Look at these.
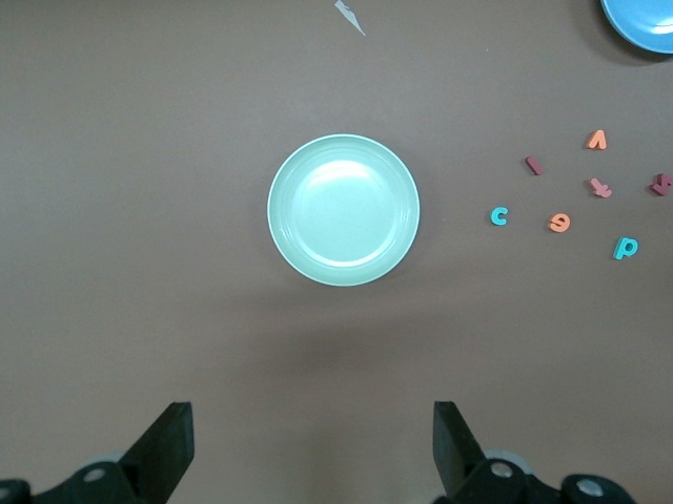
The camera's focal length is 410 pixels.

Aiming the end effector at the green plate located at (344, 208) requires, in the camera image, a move up.
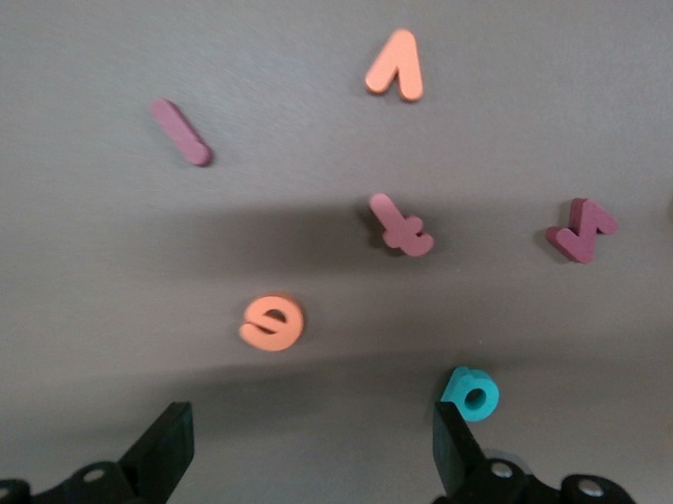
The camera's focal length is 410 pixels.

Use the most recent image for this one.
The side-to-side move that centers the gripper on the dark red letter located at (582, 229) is twelve centimetres right.
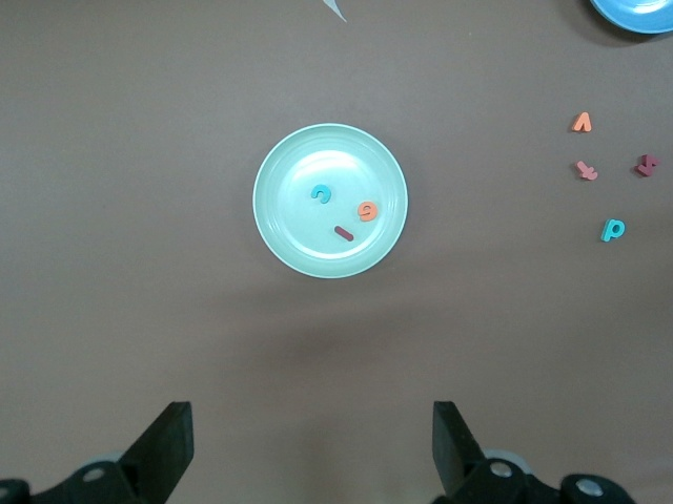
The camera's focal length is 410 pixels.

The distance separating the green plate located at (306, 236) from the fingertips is thirty-nine centimetres.
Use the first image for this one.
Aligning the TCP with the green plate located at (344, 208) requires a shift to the right.
